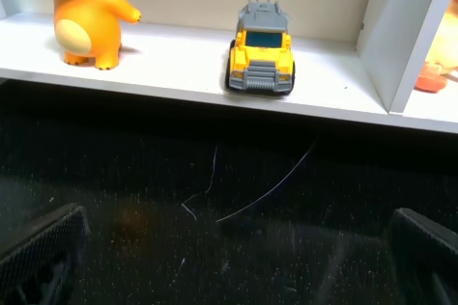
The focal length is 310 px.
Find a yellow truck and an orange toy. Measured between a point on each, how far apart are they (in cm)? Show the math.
Yellow truck: pixel (260, 69), depth ~ 26.8 cm
Orange toy: pixel (91, 7), depth ~ 30.0 cm
Offset across the image ~ 17.2 cm
Depth offset = 30.0 - 26.8 = 3.2 cm
Total distance = sqrt(offset across the image**2 + depth offset**2) = sqrt(17.2**2 + 3.2**2) = 17.5 cm
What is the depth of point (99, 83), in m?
0.316
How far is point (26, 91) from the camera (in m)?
0.487
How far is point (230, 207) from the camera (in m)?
0.307
